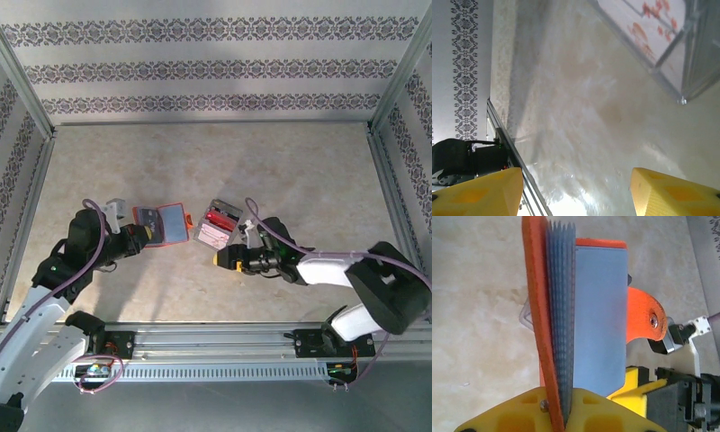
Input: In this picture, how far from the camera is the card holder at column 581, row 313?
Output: about 14.5 cm
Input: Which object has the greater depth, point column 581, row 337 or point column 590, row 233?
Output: point column 590, row 233
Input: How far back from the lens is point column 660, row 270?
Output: about 58.6 cm
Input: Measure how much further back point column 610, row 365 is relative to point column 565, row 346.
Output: about 10.0 cm
